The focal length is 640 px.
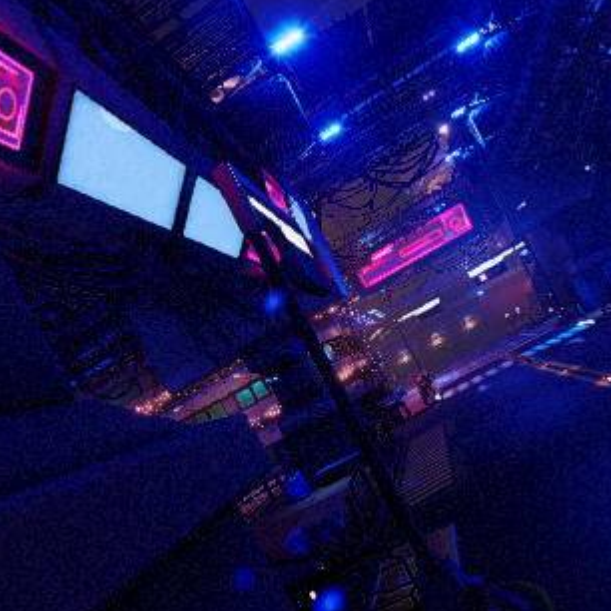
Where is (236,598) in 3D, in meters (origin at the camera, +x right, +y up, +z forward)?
(-0.41, -1.71, 3.48)

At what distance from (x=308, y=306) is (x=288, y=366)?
3070 mm

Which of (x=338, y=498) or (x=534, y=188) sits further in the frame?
(x=534, y=188)

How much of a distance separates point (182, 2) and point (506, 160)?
3368 centimetres

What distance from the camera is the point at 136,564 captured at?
2.33m

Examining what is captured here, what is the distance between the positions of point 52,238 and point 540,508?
13.3 m

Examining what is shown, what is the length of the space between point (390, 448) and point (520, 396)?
19.4 feet

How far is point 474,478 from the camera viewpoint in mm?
16918

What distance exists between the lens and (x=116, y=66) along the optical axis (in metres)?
13.5

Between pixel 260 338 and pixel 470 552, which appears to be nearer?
pixel 470 552

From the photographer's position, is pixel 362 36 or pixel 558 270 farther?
pixel 558 270

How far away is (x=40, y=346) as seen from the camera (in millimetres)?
3969

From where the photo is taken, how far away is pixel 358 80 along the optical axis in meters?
38.4

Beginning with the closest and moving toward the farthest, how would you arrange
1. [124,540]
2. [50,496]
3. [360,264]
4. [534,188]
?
[50,496], [124,540], [534,188], [360,264]

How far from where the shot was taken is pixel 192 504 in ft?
9.93

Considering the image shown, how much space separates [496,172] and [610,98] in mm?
8517

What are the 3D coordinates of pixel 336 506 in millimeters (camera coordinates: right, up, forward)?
(1106, -7230, 21950)

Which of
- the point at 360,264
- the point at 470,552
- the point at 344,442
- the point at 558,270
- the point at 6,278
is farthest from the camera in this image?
the point at 558,270

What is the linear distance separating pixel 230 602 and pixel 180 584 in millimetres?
492

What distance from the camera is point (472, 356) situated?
228 feet

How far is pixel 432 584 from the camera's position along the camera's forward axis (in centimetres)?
829

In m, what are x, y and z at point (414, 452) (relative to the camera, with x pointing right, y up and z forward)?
(4.58, -6.27, 26.28)

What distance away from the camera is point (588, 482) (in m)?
12.2
